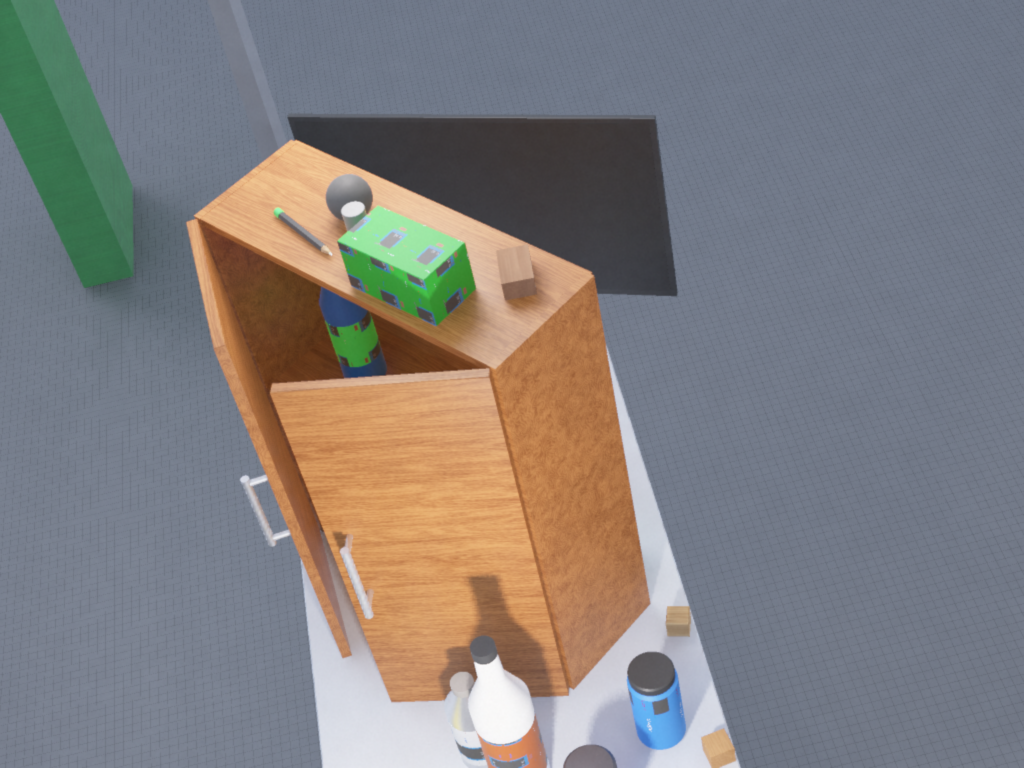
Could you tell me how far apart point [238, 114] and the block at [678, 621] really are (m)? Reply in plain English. It comes to 2.86 metres.
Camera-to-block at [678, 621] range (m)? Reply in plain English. I'd estimate 2.20 metres.
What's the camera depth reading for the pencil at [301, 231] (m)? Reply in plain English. The depth is 1.95 metres.
